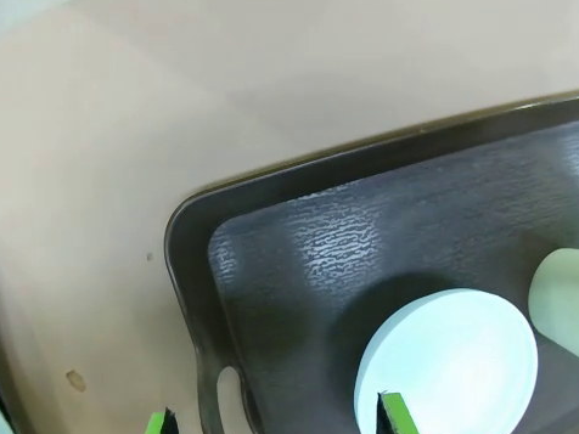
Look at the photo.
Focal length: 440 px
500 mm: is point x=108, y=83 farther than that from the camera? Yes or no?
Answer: No
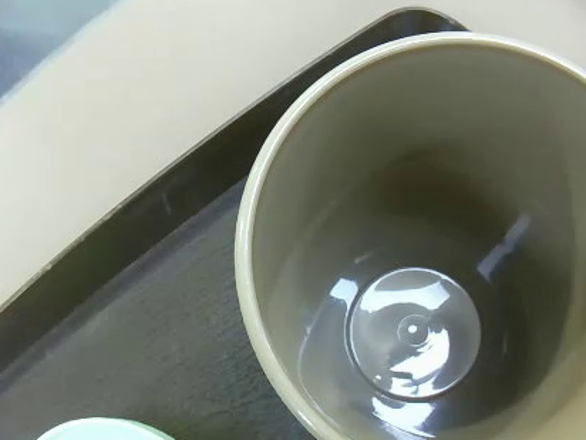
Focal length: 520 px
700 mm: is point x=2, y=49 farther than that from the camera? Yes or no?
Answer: Yes
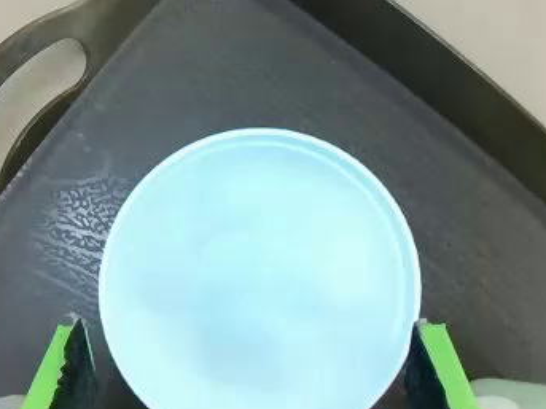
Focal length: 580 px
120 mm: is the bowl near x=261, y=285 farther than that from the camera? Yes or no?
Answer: Yes
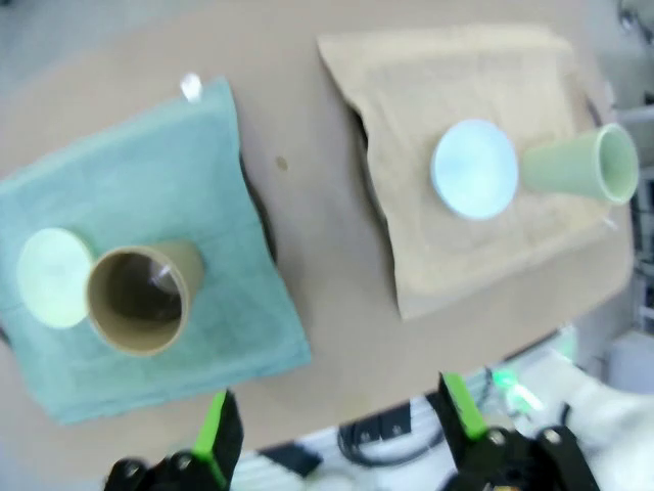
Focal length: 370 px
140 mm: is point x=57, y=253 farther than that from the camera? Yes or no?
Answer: Yes
